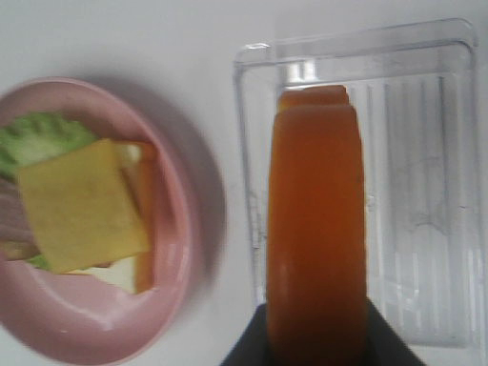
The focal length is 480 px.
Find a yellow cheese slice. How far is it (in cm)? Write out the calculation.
Location: (86, 223)
Edge pixels: (62, 155), (100, 263)
Size in pixels = sqrt((100 - 62)**2 + (263 - 155)**2) = 114 px
Actual size ~ 8.0 cm
Distance from the camera = focal length * actual size / size in pixels = 480 * 8.0 / 114 = 33.7 cm
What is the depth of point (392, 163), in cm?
30.5
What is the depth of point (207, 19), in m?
0.325
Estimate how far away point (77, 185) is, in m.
0.328
